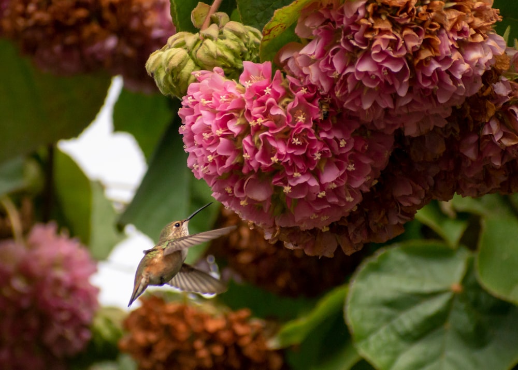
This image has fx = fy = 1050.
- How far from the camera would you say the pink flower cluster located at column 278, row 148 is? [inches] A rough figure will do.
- About 25 in.
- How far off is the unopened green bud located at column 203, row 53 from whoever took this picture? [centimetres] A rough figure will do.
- Its depth is about 66 cm.
